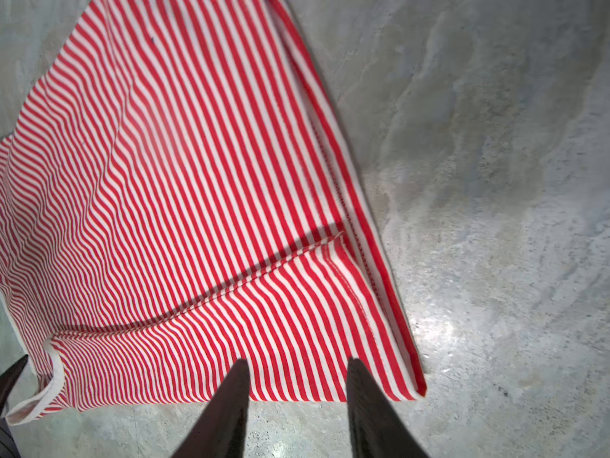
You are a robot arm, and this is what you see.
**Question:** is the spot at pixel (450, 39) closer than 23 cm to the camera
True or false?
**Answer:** True

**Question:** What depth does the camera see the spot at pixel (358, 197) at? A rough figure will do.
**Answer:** 15 cm

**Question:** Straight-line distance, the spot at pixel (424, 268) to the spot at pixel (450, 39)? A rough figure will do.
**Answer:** 11 cm

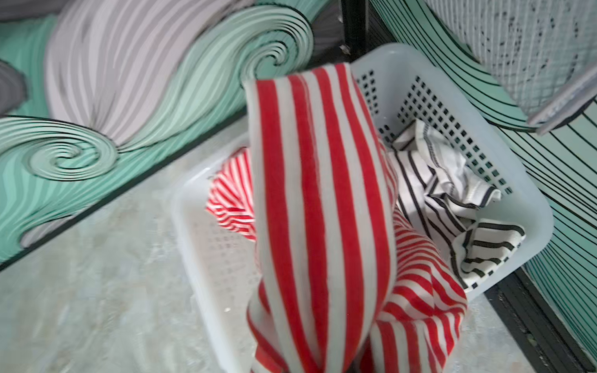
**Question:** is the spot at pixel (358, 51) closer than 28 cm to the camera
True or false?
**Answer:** False

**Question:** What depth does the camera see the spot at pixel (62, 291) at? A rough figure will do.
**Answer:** 47 cm

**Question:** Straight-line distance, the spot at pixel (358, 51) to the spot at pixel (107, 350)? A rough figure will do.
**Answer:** 61 cm

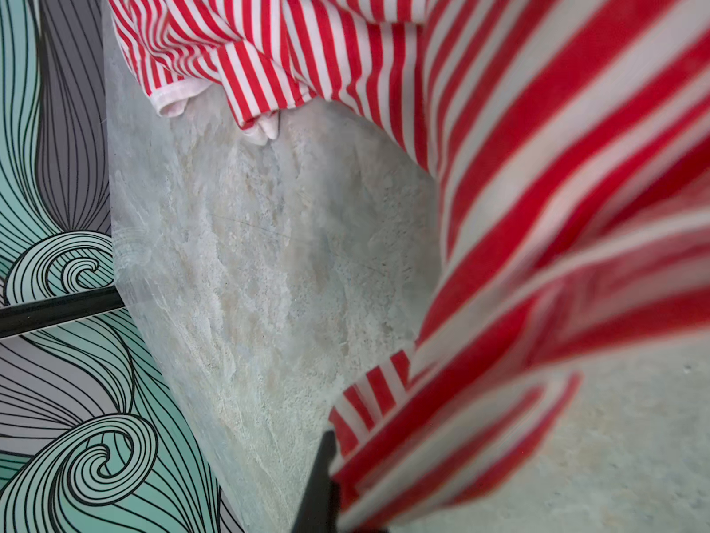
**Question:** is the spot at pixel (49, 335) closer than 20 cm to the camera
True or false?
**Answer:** False

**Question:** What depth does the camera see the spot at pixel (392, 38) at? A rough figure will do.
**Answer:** 12 cm

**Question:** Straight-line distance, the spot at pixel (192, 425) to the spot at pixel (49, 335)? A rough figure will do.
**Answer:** 30 cm

